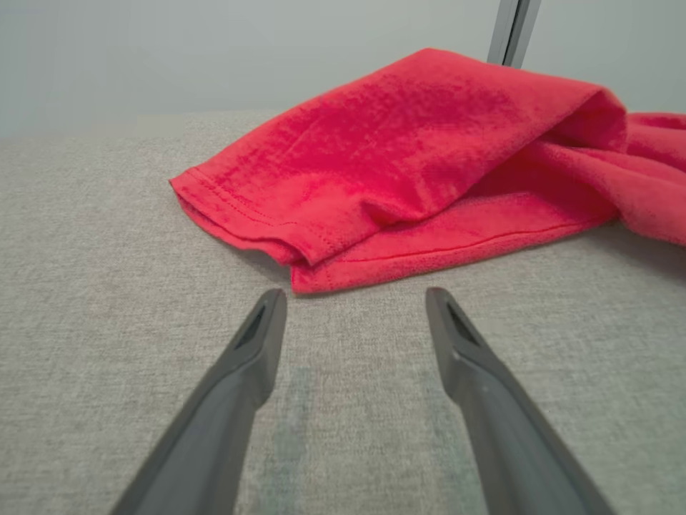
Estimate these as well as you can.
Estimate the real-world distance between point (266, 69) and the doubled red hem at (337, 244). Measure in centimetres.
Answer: roughly 50.1 centimetres
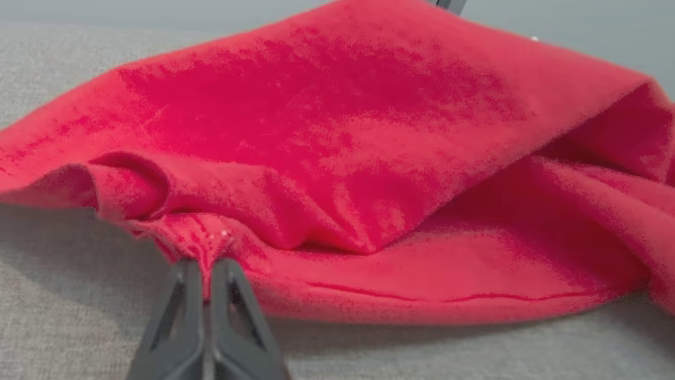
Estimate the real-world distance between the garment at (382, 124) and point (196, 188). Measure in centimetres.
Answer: roughly 6.0 centimetres
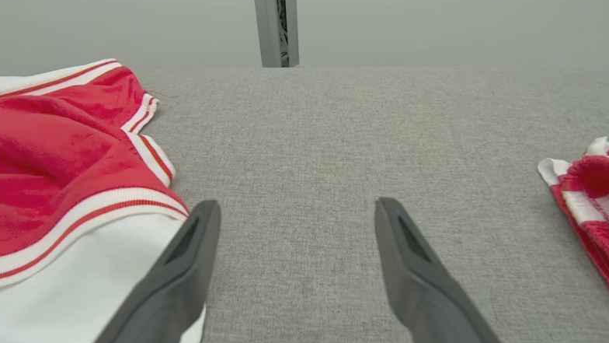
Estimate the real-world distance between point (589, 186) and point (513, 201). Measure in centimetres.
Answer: roughly 3.6 centimetres
